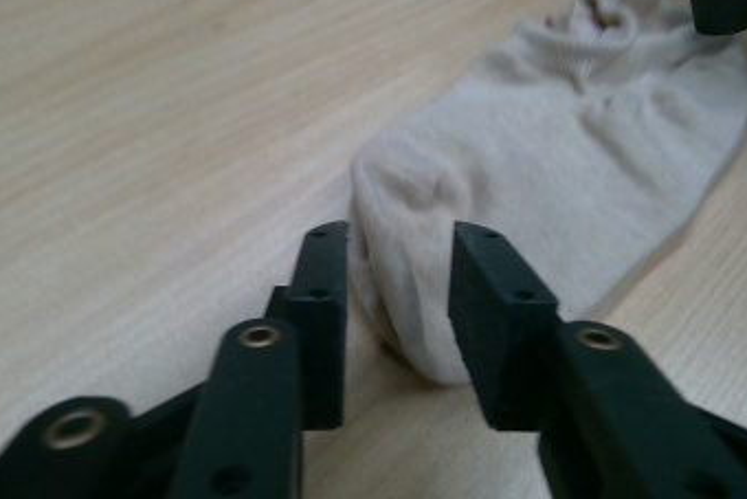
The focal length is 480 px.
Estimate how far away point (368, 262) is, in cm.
12.5
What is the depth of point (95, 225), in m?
0.14
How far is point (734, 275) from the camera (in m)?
0.15
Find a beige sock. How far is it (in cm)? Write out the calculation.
Location: (567, 152)
Edges: (468, 70), (625, 274)
Apparent size = sqrt((625 - 468)^2 + (274 - 70)^2) = 257 px
Physical size ≈ 9.2 cm
Distance = focal length * physical size / apparent size = 480 * 9.2 / 257 = 17.2 cm
